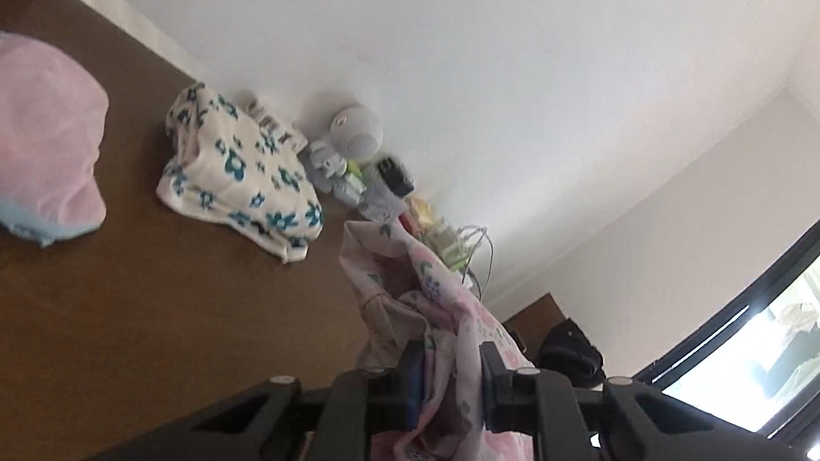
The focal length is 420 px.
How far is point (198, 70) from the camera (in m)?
0.43
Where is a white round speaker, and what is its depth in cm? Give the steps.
Pixel: (352, 125)
Edges: (334, 152), (376, 116)
Span in pixels = √((376 − 334)² + (152 − 116)²) = 55 px
Physical span ≈ 8.3 cm
Depth = focal length × physical span ÷ span in pixels = 420 × 8.3 ÷ 55 = 63.4 cm
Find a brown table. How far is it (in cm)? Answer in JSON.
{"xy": [169, 325], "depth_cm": 22.1}
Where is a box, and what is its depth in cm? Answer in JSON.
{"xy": [392, 182], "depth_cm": 74.8}
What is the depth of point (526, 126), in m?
0.89
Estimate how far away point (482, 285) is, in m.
1.56
